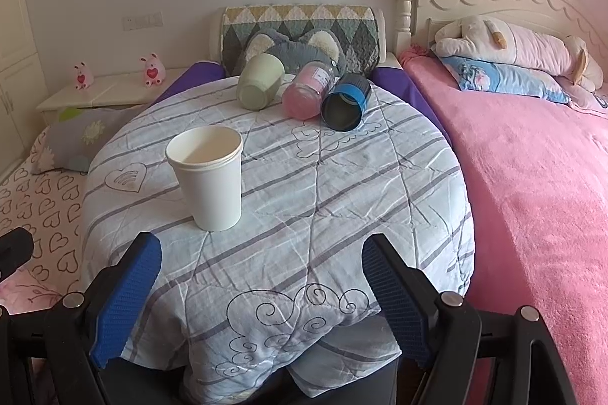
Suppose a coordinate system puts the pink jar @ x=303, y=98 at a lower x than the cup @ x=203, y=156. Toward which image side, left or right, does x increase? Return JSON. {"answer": "left"}
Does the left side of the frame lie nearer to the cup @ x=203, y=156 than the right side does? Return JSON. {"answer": "yes"}
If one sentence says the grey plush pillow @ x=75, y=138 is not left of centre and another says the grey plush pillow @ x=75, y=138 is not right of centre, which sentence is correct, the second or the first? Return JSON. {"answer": "the second"}
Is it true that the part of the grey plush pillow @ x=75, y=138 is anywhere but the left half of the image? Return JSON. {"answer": "no"}
